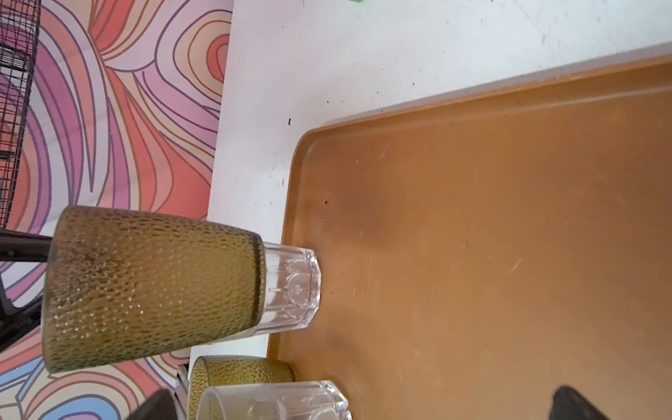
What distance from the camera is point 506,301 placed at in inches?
7.57

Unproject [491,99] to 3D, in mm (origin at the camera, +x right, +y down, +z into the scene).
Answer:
(83, -55, 204)

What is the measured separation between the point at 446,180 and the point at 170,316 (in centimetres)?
16.4

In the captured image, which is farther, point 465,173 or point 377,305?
point 377,305

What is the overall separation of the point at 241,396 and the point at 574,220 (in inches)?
8.46

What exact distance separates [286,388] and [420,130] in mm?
191

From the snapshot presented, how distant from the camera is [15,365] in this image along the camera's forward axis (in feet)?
2.057

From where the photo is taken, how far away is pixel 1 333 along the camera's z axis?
0.222 metres

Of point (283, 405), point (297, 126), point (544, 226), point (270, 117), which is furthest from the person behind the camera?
point (270, 117)

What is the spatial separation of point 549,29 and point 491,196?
0.083 metres

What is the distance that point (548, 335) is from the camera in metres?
0.174

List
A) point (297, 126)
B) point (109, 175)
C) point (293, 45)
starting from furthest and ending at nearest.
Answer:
point (109, 175)
point (293, 45)
point (297, 126)

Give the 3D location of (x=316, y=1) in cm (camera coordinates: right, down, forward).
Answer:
(-2.1, -21.3, 42.1)

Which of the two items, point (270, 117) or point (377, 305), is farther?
point (270, 117)

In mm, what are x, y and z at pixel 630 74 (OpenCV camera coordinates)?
(116, -50, 147)

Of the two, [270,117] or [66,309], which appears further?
[270,117]

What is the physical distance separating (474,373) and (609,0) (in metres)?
0.177

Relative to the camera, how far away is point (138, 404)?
71.1 cm

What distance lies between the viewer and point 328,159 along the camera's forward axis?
1.165 ft

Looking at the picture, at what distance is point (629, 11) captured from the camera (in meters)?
0.157

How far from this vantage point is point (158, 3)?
709 millimetres

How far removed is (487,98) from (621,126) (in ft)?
0.220

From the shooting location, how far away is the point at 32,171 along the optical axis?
631mm
